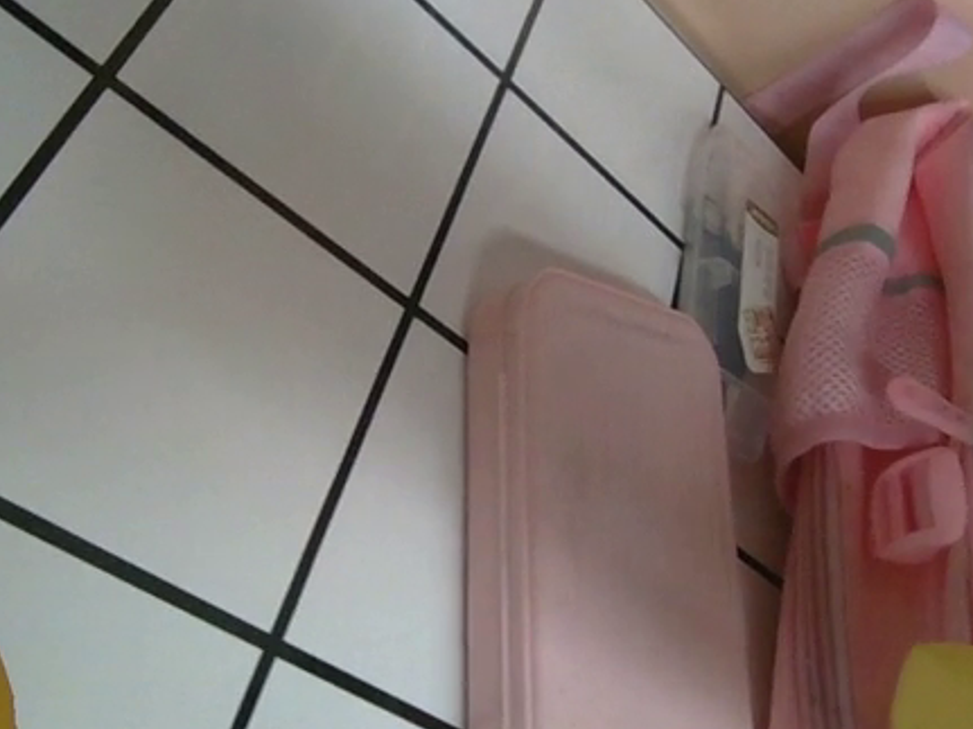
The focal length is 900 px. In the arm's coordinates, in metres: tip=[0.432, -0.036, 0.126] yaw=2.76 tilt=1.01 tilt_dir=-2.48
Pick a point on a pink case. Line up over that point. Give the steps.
Pink case: at (610, 727)
Spot straight below the gripper: (85, 686)
Error right in the picture ≈ 0.122 m
Error up in the picture ≈ -0.009 m
Picture right, in the arm's axes = (cos(yaw), sin(yaw)) = (cos(2.76), sin(2.76)) = (-0.928, 0.372)
Picture up, in the arm's axes = (-sin(yaw), cos(yaw)) = (-0.372, -0.928)
Move = error right × picture right + error up × picture up = 0.122 × (-0.928, 0.372) + (-0.009) × (-0.372, -0.928) = (-0.110, 0.054) m
Target = tip + move = (0.432, -0.036) + (-0.110, 0.054) = (0.322, 0.018) m
Distance to move = √((-0.110)² + 0.054²) = 0.123 m
Already lined up (within 0.02 m)? 0.123 ≥ 0.02, so no
